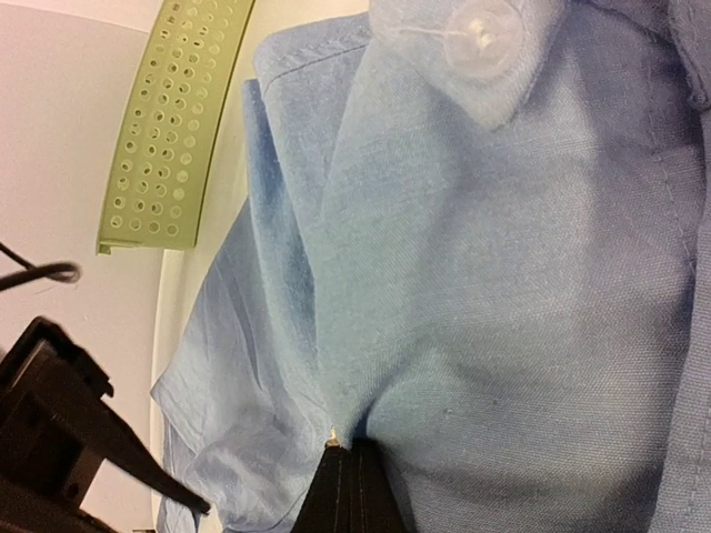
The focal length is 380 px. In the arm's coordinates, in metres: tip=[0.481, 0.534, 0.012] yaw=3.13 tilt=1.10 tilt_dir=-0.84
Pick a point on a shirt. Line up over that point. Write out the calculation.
Shirt: pixel (458, 277)
Spot straight below the gripper: (345, 462)
Offset right in the image ~ 0.038 m
Offset up in the image ~ 0.043 m
Image right, in the arm's axes = (cos(yaw), sin(yaw)) = (cos(3.13), sin(3.13)) = (-1.000, 0.012)
Image up, in the arm's axes = (-sin(yaw), cos(yaw)) = (-0.012, -1.000)
Move = offset right * image right + offset up * image up = 0.038 * (-1.000, 0.012) + 0.043 * (-0.012, -1.000) = (-0.039, -0.043) m
Goal = tip + move = (0.481, 0.534) + (-0.039, -0.043) = (0.442, 0.491) m
Length of the move = sqrt((-0.039)**2 + (-0.043)**2) = 0.058 m
Lined up already (within 0.02 m)? 0.058 >= 0.02, so no
